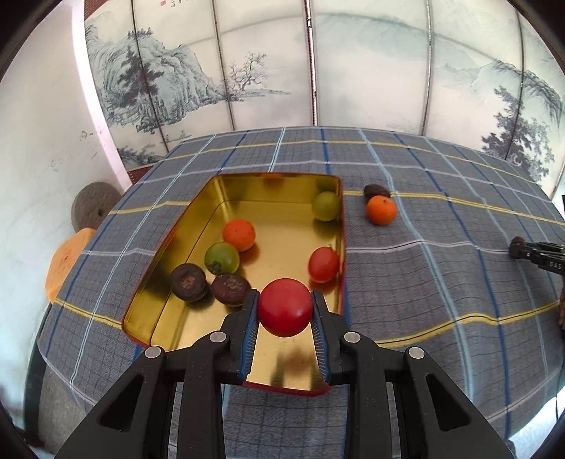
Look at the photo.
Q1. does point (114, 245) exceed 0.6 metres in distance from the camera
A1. no

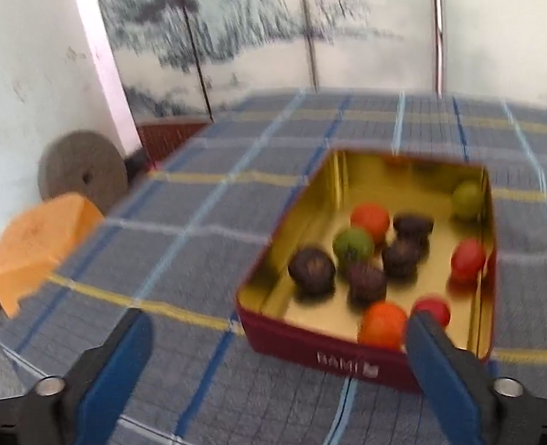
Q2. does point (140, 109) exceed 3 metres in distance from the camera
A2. no

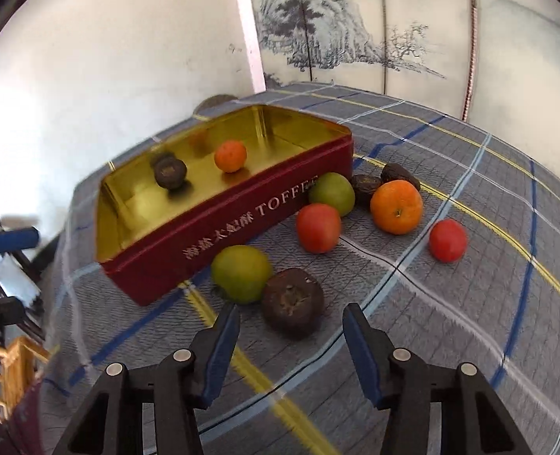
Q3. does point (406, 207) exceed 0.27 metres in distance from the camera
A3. no

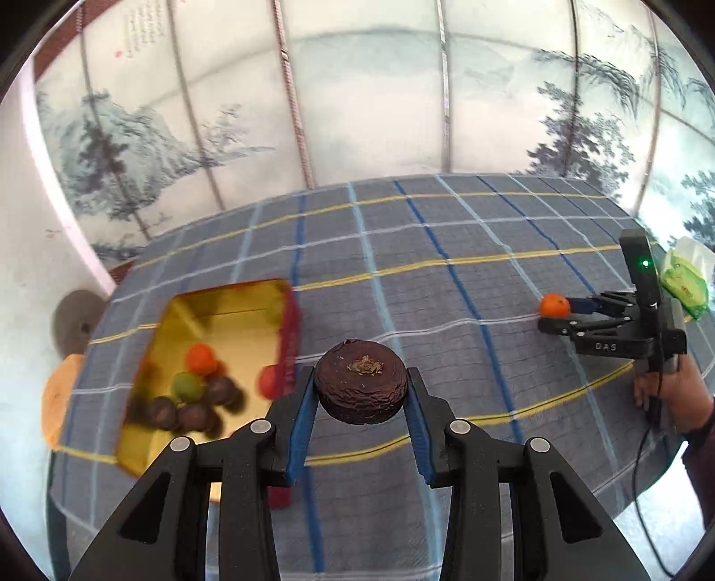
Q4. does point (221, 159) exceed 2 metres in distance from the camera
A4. no

